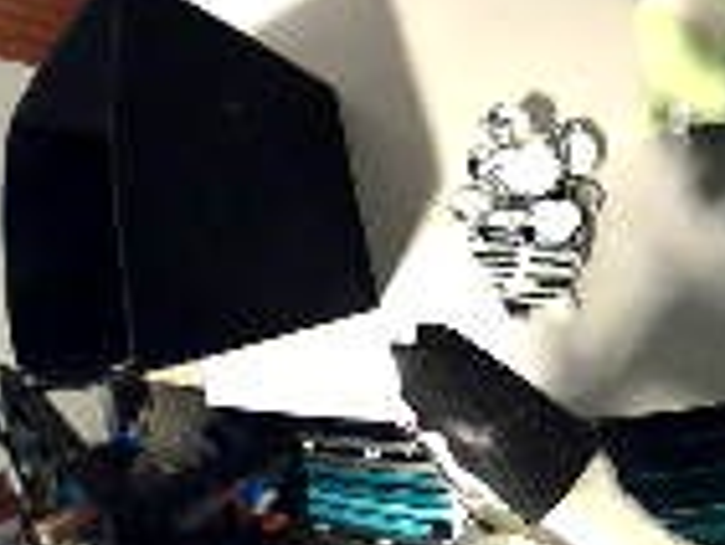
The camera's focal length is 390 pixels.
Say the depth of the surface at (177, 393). approximately 49.4in
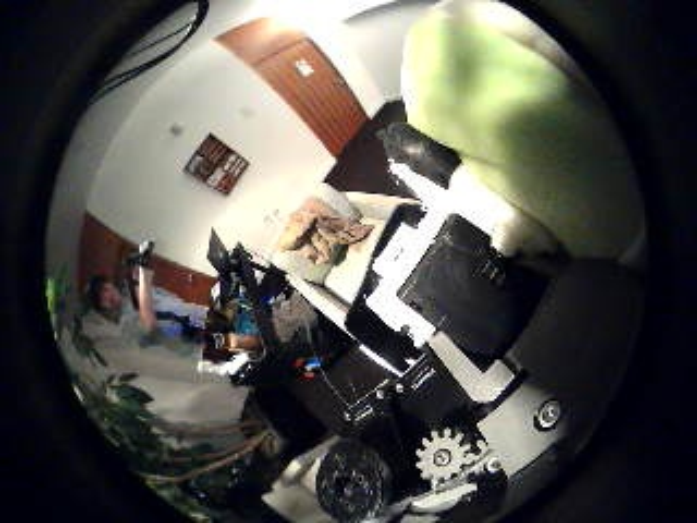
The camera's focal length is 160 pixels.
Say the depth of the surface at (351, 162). approximately 95.1in
